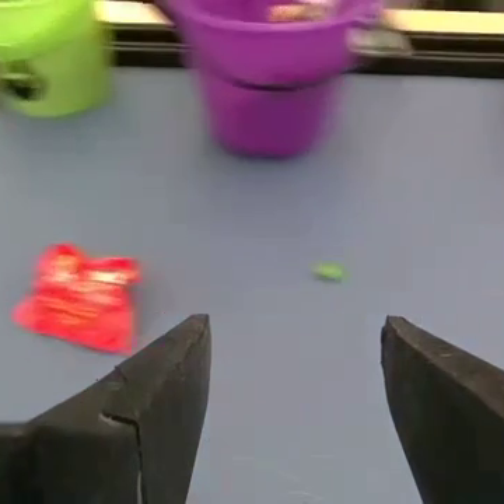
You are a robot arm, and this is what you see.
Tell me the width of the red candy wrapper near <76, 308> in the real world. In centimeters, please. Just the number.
6.7
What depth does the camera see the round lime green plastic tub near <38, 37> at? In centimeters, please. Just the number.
38.7
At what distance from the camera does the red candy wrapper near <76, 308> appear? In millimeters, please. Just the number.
291
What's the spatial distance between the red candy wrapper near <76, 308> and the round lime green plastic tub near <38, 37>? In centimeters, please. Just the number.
25.2
